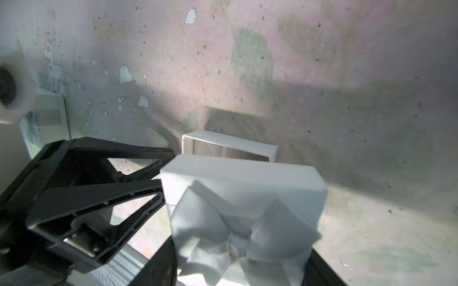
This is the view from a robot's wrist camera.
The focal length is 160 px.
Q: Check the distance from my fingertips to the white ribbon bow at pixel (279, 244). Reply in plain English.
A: Looks like 3.9 cm.
